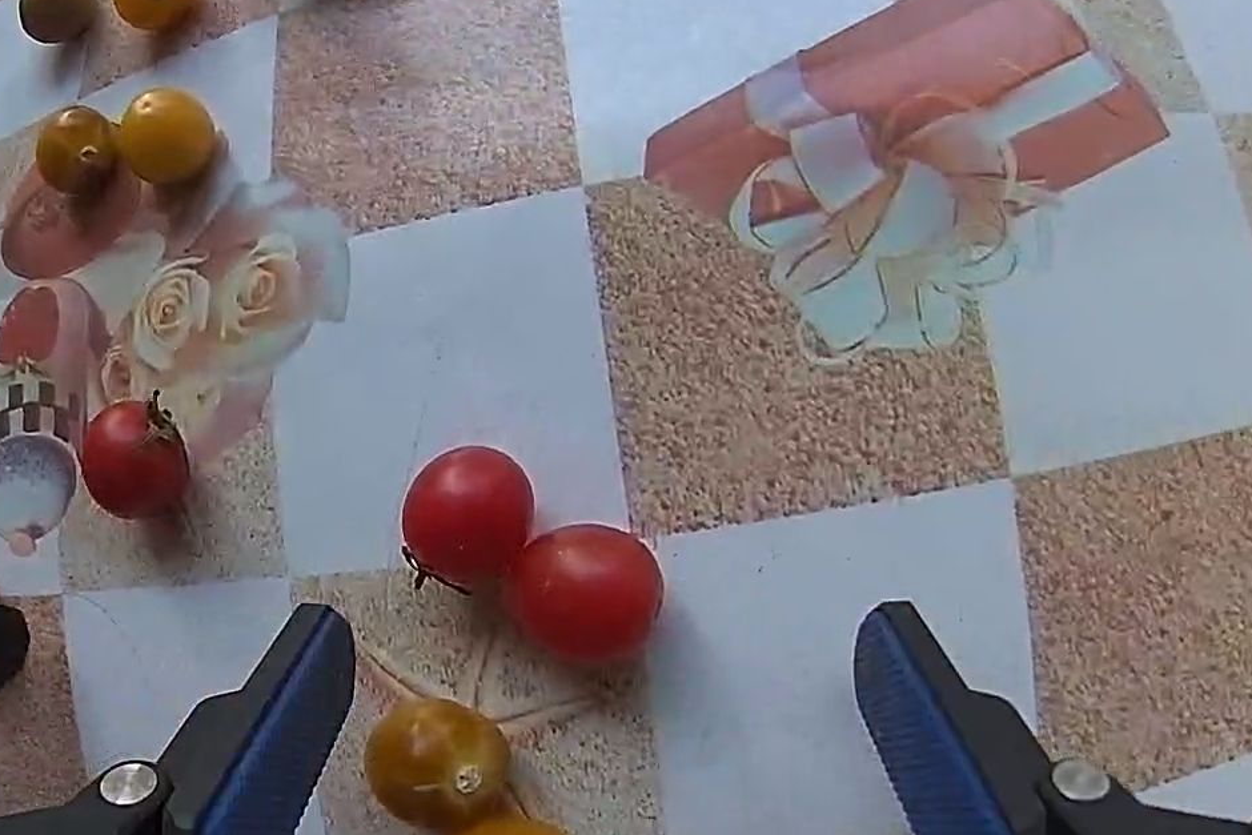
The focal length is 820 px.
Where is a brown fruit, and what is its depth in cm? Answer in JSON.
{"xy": [56, 8], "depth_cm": 16.5}
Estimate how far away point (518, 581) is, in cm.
12.3
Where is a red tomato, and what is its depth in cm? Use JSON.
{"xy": [581, 591], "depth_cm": 11.8}
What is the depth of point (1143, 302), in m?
0.12
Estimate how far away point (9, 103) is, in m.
0.18
